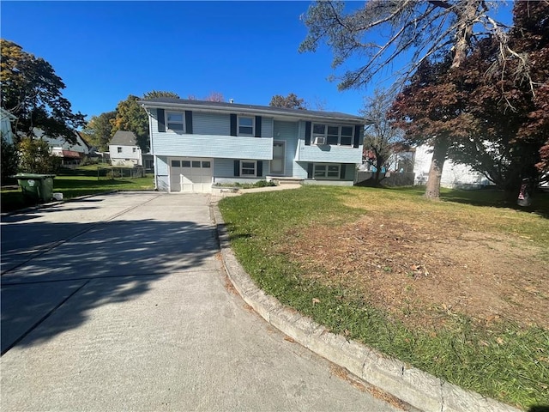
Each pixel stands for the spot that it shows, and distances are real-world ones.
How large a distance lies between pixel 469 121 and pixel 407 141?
3195mm

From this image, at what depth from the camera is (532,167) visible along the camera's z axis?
1095 centimetres

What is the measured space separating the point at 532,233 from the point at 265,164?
13783mm

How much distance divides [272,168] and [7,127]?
2196 centimetres

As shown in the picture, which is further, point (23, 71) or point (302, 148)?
point (23, 71)

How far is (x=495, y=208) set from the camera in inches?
395

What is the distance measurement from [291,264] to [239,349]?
1674 millimetres

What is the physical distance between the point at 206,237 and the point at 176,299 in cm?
271

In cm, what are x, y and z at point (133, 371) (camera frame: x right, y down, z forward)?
(-115, 135, 199)

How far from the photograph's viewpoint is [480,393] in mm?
1661

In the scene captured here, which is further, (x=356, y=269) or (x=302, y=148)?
(x=302, y=148)

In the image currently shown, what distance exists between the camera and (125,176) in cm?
3080

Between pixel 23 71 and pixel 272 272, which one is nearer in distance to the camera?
pixel 272 272

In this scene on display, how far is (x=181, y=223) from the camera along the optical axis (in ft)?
23.0

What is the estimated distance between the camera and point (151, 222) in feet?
23.2

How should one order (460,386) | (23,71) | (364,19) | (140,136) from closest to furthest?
(460,386) < (364,19) < (23,71) < (140,136)

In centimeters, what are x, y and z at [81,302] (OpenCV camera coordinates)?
(-234, 117, 295)

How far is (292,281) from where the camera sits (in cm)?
321

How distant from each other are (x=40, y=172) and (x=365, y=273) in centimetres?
1973

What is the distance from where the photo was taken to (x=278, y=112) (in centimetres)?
1608

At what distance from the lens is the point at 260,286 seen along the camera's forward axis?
3152 mm

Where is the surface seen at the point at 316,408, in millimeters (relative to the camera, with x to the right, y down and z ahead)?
(295, 1431, 1726)

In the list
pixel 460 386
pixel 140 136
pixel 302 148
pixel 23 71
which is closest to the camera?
pixel 460 386
